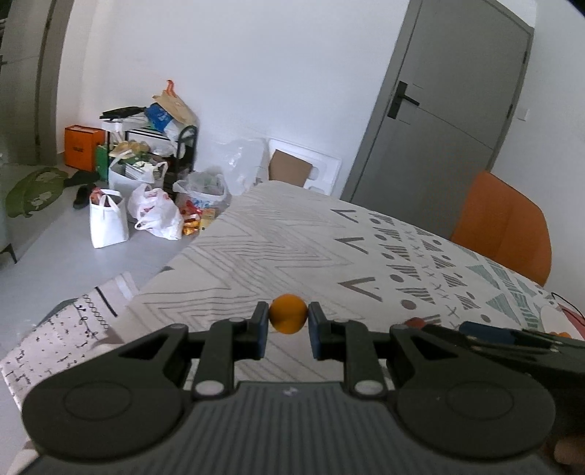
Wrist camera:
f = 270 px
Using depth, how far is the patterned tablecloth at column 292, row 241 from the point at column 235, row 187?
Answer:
Approx. 126 cm
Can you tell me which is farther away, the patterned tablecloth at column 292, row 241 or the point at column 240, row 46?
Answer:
The point at column 240, row 46
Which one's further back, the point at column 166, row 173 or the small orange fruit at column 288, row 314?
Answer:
The point at column 166, row 173
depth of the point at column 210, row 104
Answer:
Approx. 149 cm
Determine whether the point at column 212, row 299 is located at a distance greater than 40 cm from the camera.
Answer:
No
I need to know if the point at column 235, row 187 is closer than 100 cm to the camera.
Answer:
No
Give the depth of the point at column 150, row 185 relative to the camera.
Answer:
Approx. 131 cm
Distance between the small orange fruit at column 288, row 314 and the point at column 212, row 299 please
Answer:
Approx. 9 cm
